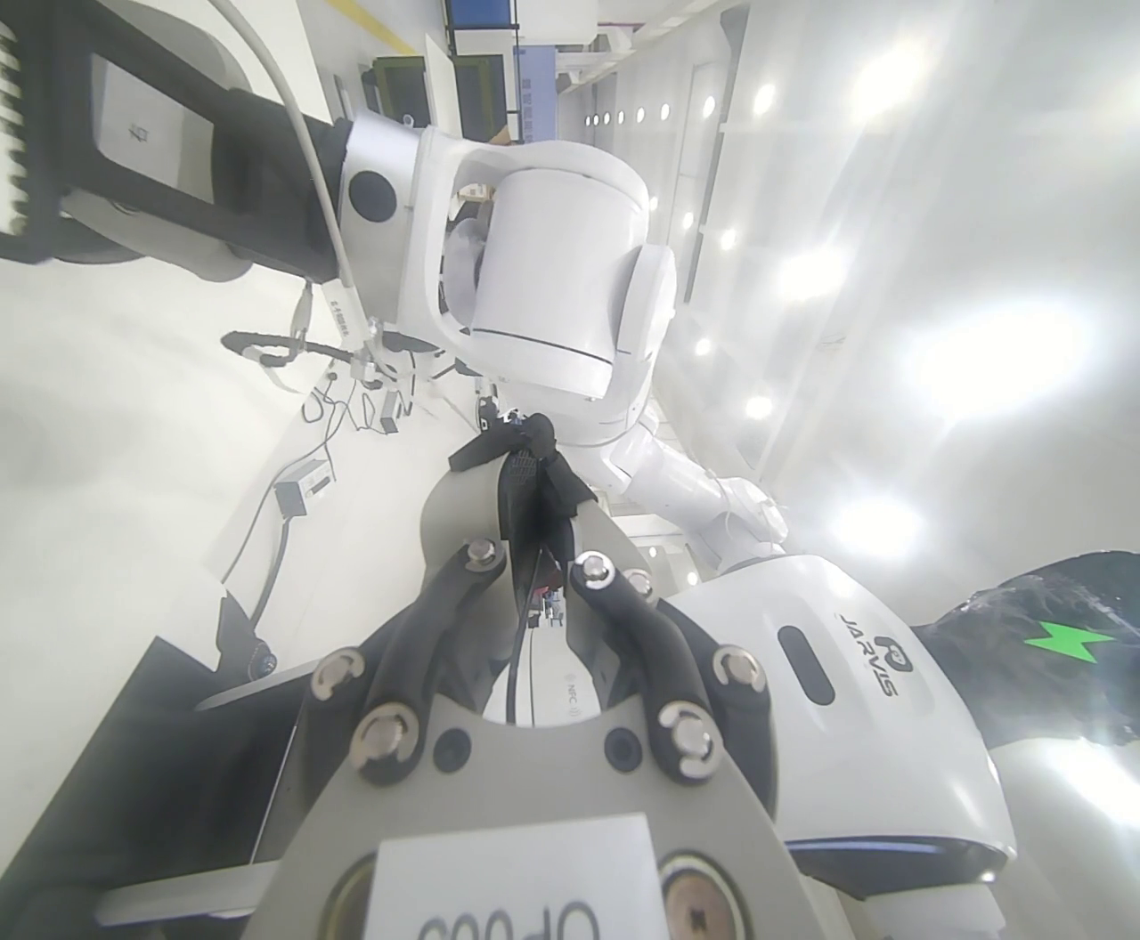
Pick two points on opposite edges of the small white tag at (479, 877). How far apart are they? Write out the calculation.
Real span ≈ 3.4 cm
Edge pixels: (374, 877), (658, 877)
Apparent span = 658 − 374 = 284 px
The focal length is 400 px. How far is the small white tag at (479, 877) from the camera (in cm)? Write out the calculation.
Distance from the camera = focal length × real span ÷ apparent span = 400 × 3.4 ÷ 284 = 4.8 cm
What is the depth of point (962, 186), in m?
2.75
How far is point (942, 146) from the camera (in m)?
2.84
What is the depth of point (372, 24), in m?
2.72
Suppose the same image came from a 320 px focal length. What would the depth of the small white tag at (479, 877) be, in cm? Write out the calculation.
Distance from the camera = focal length × real span ÷ apparent span = 320 × 3.4 ÷ 284 = 3.8 cm
